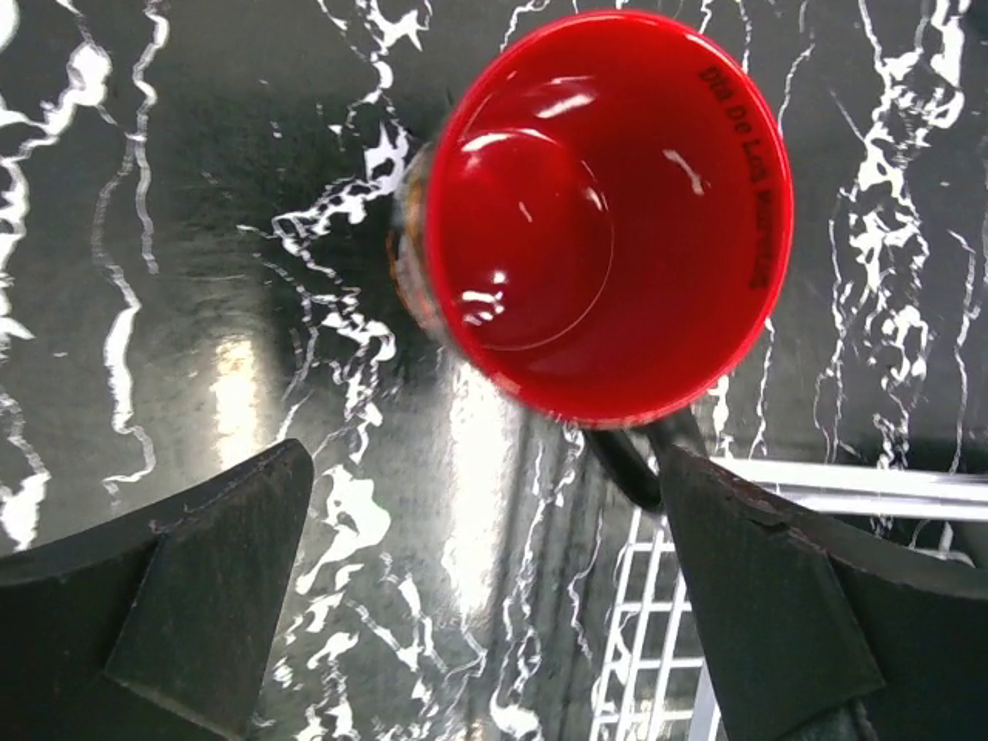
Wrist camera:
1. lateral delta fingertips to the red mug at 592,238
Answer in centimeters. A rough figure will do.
right 4
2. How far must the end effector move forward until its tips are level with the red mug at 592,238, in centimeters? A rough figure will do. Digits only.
13
